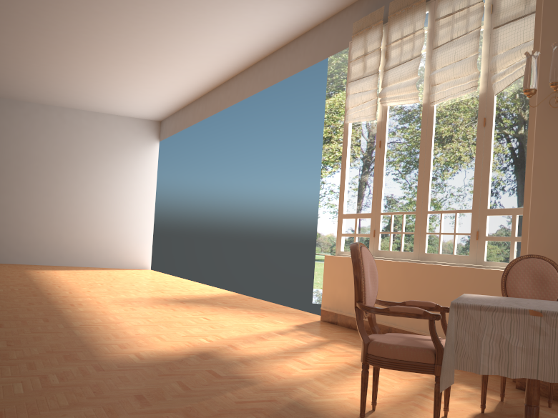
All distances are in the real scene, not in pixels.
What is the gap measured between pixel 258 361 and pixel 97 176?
12.9 meters

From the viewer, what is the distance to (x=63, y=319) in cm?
644

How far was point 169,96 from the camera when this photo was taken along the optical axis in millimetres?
14276

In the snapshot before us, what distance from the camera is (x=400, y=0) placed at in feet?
22.6

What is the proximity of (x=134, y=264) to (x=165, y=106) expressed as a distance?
14.3 ft

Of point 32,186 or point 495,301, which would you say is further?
point 32,186

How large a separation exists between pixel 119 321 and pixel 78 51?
21.0 feet

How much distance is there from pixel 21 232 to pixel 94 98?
12.7 feet

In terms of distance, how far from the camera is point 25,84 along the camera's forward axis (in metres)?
14.1

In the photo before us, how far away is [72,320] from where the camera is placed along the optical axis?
20.9 ft

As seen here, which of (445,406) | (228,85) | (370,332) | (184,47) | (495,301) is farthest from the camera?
(228,85)

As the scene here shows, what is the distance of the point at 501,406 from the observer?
12.1 ft

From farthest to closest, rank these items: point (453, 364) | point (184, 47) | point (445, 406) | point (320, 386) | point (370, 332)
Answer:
point (184, 47) > point (370, 332) > point (320, 386) > point (445, 406) > point (453, 364)

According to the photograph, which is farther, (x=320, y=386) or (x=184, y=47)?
(x=184, y=47)

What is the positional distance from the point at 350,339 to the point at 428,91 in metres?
2.59

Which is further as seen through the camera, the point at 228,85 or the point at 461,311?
the point at 228,85

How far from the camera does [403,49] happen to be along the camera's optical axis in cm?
677

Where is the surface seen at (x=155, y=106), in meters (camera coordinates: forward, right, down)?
(15.47, -2.94, -2.44)

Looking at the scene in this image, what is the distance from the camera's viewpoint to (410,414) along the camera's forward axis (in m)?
3.41

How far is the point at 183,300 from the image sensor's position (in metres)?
9.15

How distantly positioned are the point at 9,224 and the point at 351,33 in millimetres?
11022

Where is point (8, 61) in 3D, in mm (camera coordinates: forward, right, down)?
(12274, -5047, -2761)

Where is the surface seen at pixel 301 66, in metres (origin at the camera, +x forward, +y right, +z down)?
(9.39, 0.33, -2.08)
